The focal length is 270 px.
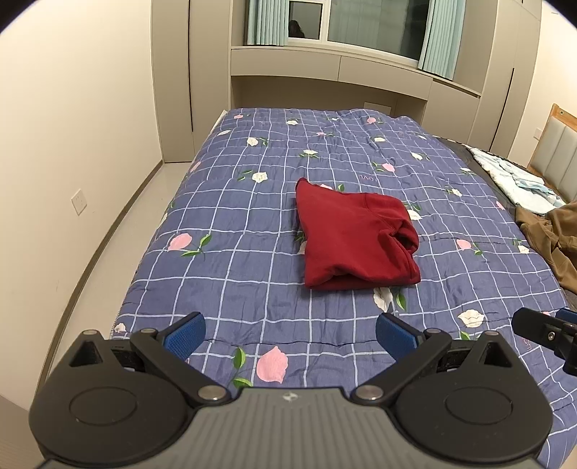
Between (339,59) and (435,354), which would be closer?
(435,354)

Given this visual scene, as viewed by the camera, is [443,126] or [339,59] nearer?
[339,59]

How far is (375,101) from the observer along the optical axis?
196.2cm

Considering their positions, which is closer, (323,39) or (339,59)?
(339,59)

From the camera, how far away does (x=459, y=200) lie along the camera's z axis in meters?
0.676

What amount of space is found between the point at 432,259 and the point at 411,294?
12.5cm

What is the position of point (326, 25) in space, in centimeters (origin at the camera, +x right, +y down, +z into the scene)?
(30.3, -191.9, 167.3)

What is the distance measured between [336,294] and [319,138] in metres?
0.696

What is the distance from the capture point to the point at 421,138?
40.49 inches

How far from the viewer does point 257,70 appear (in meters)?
1.424

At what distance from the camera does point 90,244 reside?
104.0cm

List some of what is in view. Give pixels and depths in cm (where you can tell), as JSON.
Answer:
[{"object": "bed", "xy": [252, 231], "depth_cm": 51.3}, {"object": "wood-framed padded headboard", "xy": [555, 152]}, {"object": "white socket plate", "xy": [79, 201], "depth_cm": 93.1}, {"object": "cream wall", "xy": [72, 108]}]

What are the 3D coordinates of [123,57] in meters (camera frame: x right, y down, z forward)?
(-0.940, -1.083, 0.981)

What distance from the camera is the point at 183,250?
1.498ft

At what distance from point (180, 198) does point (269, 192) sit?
0.211 meters

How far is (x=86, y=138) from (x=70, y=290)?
2.319 feet

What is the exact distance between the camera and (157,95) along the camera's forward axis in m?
1.466

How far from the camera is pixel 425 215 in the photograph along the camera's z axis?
1.978 ft
